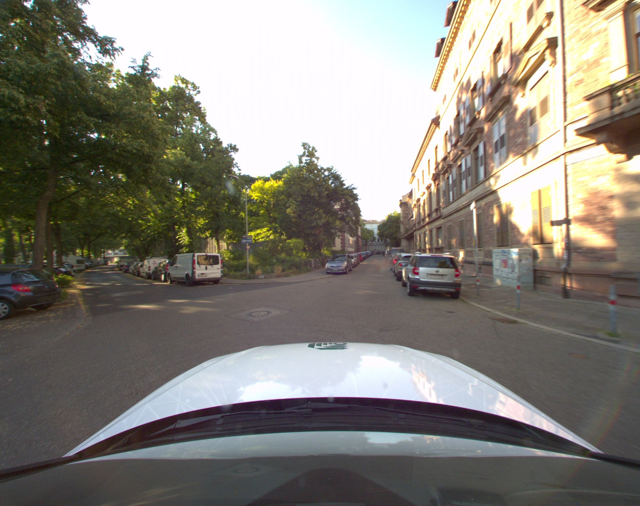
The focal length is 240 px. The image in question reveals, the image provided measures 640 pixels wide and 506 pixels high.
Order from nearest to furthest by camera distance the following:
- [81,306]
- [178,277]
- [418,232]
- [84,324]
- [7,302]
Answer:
1. [84,324]
2. [7,302]
3. [81,306]
4. [178,277]
5. [418,232]

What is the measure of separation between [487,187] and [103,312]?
17.7 m

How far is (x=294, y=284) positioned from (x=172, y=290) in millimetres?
6346

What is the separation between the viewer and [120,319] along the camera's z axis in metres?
6.62

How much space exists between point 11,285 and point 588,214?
17310 mm

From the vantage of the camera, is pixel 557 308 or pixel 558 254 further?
pixel 558 254

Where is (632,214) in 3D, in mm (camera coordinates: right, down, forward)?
(8060, -969, 6273)

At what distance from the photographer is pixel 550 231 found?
8.38 meters

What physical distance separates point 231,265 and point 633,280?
787 inches

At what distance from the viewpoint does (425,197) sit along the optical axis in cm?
2891

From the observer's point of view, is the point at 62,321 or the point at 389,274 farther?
the point at 389,274

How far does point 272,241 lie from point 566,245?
19.5m

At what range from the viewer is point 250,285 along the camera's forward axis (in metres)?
14.3

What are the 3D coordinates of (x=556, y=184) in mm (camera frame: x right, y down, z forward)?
(7838, -2218, 8079)

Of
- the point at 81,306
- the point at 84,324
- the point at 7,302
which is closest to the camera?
the point at 84,324

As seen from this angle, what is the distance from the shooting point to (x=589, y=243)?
7129 millimetres

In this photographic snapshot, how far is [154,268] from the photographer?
18783mm

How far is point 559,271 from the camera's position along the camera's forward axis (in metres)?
7.95

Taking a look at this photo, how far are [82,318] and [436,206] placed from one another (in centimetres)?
2564

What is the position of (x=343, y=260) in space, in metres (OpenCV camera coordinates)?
(1.69, 0.79, 21.37)

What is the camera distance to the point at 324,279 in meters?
15.8

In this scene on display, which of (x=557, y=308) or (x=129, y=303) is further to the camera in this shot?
(x=129, y=303)

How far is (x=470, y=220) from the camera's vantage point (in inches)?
612
